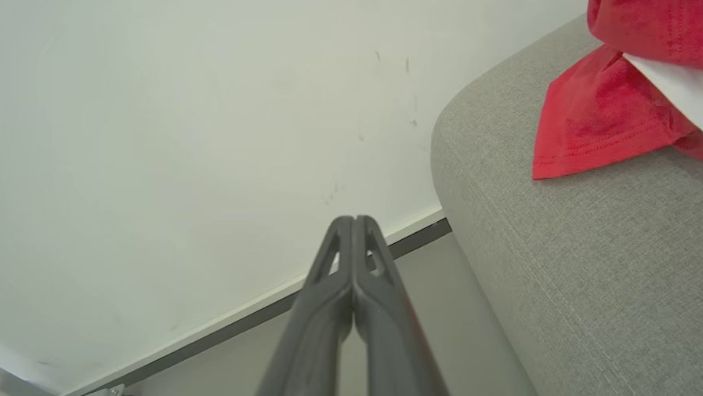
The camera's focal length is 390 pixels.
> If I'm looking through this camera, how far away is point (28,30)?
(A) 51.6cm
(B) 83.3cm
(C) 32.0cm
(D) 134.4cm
A
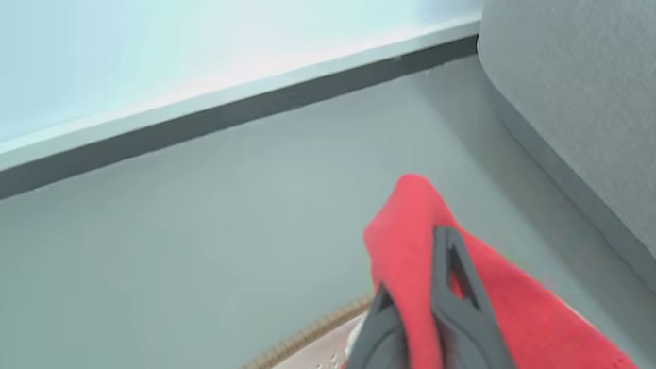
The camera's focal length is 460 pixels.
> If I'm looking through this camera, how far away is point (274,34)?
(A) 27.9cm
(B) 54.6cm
B
